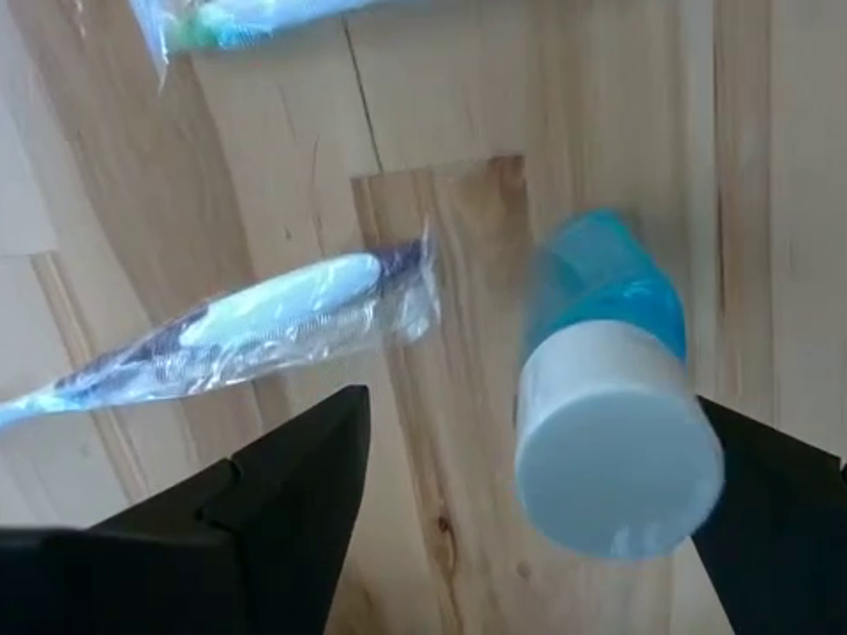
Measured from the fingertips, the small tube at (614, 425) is 0.05 metres away.
